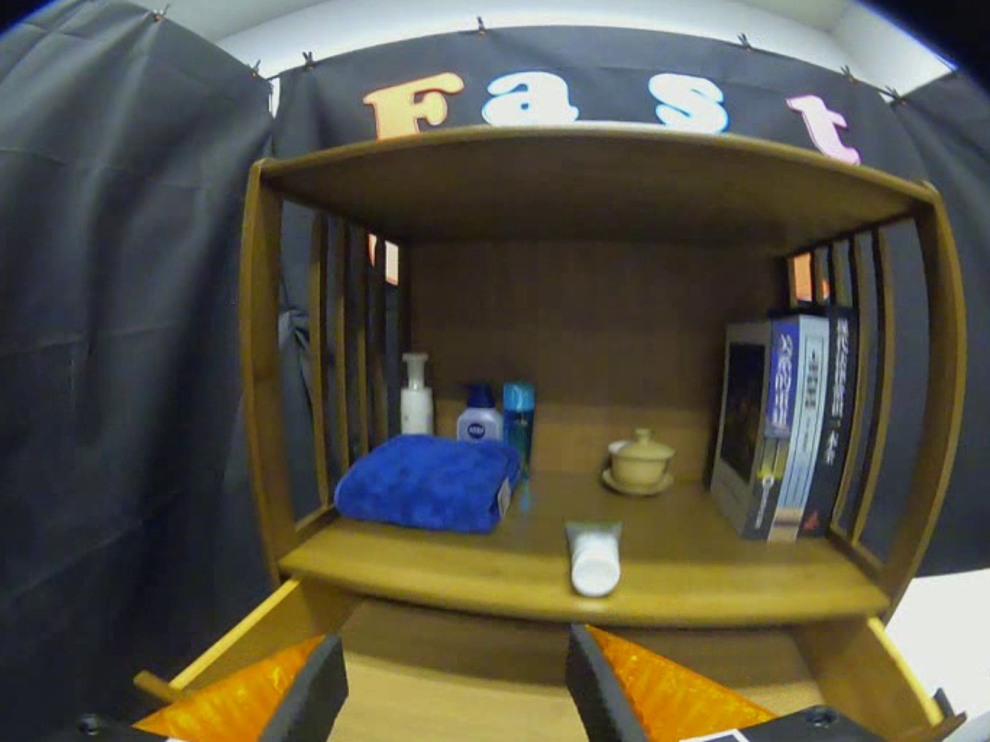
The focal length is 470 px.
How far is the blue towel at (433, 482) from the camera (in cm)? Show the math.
True span ≈ 18.7 cm
Edges: (345, 475), (507, 489)
Apparent span = √((507 - 345)² + (489 - 475)²) = 163 px
Depth = focal length · true span / apparent span = 470 · 18.7 / 163 = 53.9 cm
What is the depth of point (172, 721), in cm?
7.6
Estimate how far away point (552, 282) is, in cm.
62.8
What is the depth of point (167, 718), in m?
0.077
